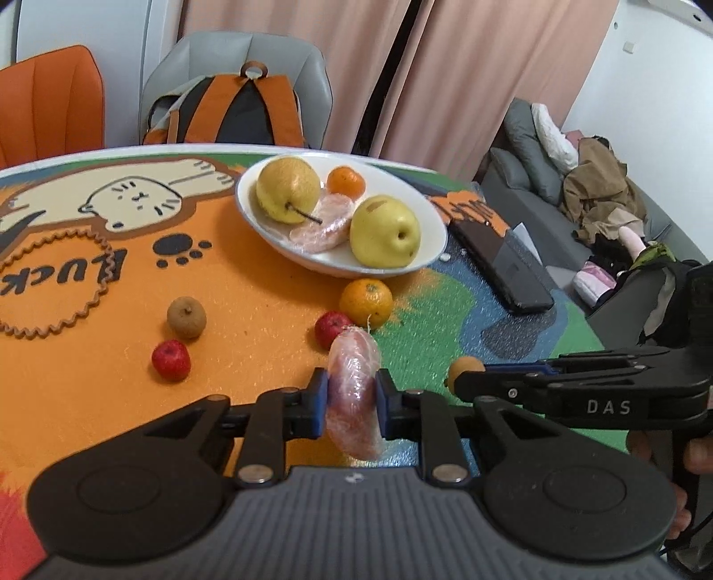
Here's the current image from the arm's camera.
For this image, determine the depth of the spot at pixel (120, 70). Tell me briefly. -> Estimated at 610mm.
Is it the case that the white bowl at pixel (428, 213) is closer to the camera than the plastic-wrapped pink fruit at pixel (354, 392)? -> No.
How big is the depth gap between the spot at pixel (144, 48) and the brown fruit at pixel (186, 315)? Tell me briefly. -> Looks like 417mm.
